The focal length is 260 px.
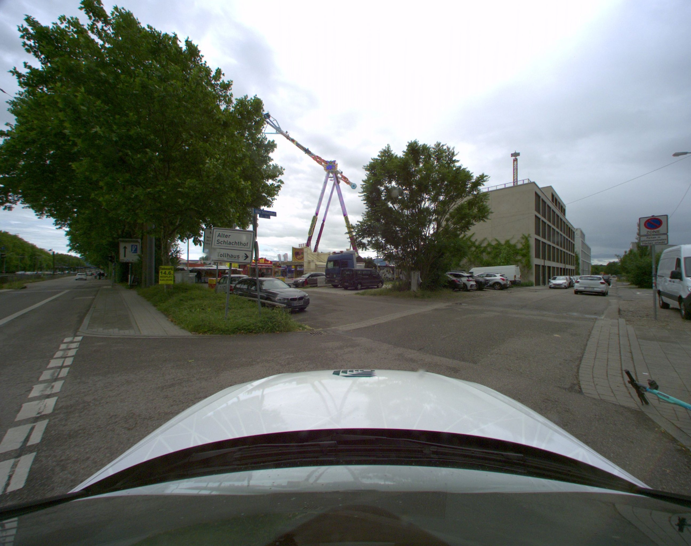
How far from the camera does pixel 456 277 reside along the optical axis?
1993 cm

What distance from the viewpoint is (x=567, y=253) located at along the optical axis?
58854mm

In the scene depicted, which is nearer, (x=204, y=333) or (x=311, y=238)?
(x=204, y=333)

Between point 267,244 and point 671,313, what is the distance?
14565 millimetres

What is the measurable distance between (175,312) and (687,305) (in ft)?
53.7

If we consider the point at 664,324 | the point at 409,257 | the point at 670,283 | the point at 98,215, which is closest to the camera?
the point at 664,324

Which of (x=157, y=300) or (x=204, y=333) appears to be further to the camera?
(x=157, y=300)

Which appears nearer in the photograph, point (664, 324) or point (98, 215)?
point (664, 324)

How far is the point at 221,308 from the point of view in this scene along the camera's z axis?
8.48m

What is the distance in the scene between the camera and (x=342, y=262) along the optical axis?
25.6 m

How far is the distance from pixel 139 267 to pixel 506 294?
1163 inches

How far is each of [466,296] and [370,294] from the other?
6095 mm

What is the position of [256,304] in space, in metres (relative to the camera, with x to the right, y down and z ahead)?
(-3.41, 1.20, 9.43)

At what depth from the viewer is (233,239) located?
25.4 feet

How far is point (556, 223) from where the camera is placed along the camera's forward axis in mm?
49008

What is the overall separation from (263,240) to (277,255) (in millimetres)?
66666

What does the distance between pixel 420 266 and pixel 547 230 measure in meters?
37.8

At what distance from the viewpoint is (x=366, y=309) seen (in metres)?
11.0

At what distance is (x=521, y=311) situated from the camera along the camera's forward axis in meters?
9.86

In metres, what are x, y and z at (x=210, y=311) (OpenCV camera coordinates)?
(-4.47, 1.26, 8.27)

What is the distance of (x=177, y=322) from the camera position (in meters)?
7.80

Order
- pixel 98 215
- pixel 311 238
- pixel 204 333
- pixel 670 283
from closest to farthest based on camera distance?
pixel 204 333 → pixel 670 283 → pixel 98 215 → pixel 311 238

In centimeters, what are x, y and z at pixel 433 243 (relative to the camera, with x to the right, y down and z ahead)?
(506, -170, 1570)
